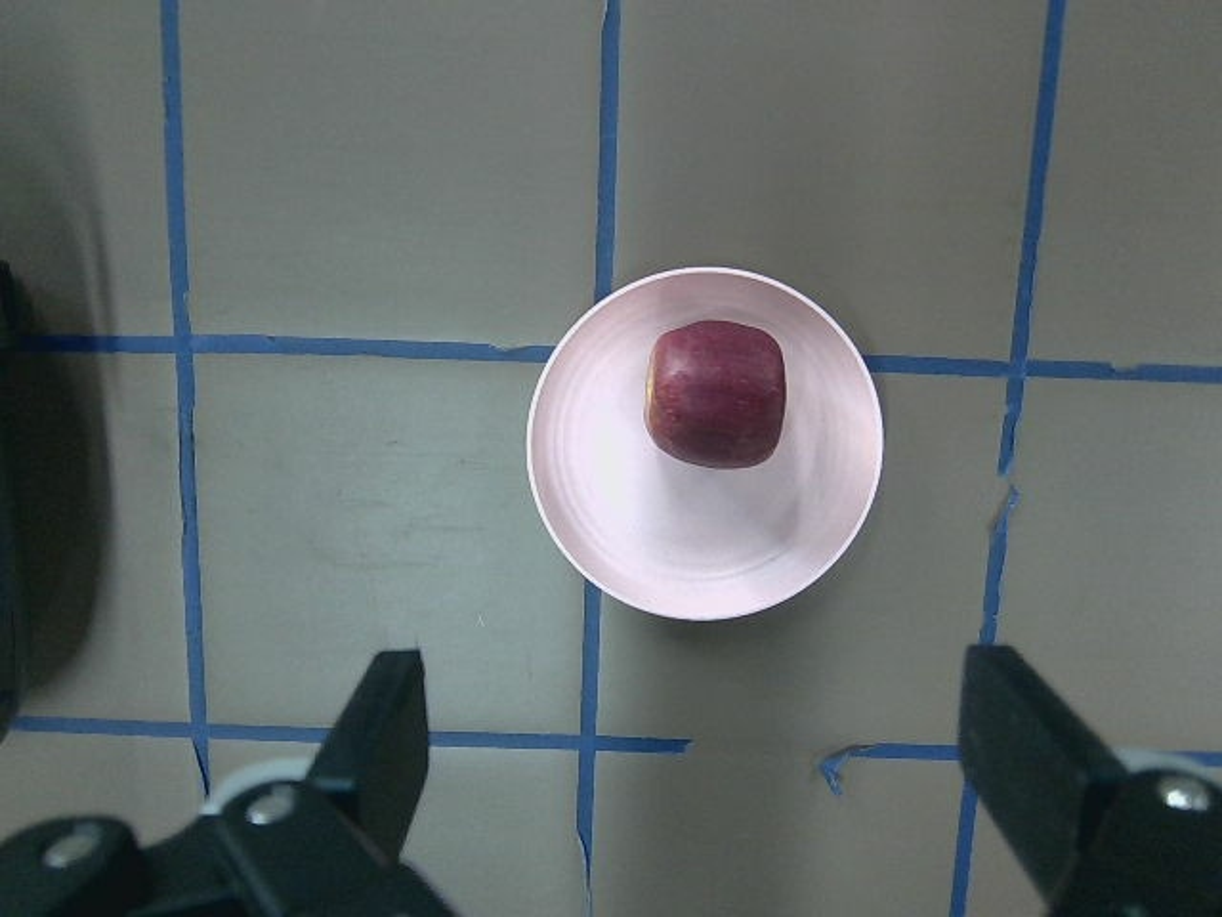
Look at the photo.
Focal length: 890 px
Query: where is the dark-red apple relative to the camera? answer as x, y, z in centimeters, using x forward, y left, z up.
Result: (43.2, -4.3, 3.3)
